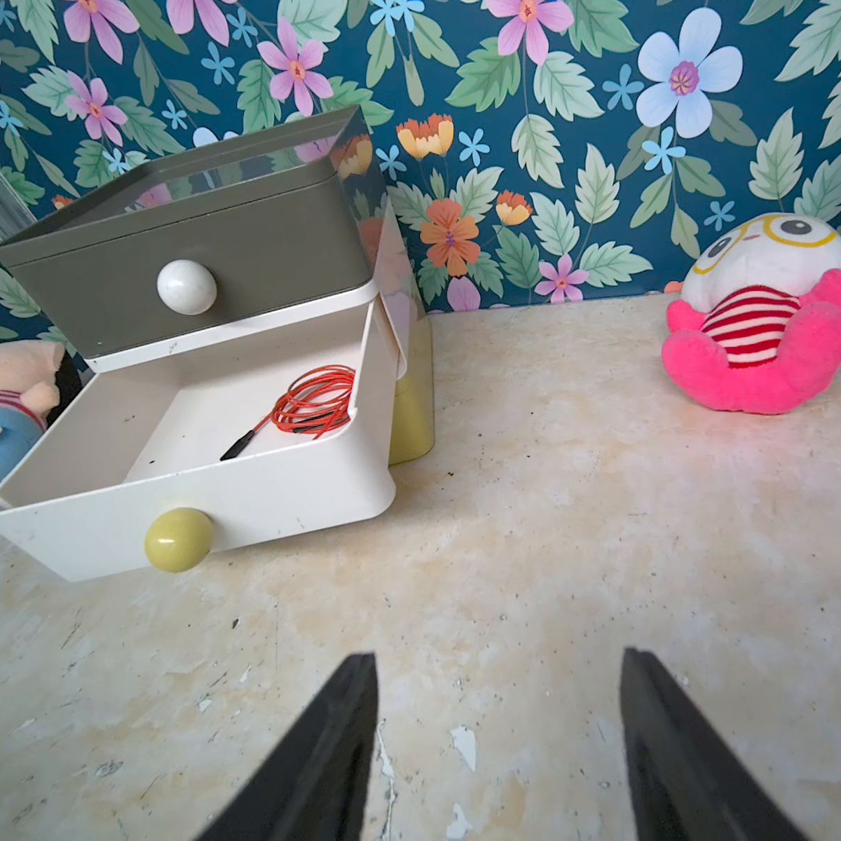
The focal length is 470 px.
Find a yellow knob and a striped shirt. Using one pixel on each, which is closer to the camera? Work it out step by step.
Yellow knob: at (180, 532), depth: about 22.4 cm
Striped shirt: at (746, 322), depth: about 33.6 cm
Compare the depths: 22.4 < 33.6
Closer: yellow knob
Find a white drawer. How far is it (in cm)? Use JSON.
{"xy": [124, 460], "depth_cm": 31.1}
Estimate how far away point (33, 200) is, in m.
0.617
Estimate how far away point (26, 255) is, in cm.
26.4
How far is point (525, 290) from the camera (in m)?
0.564
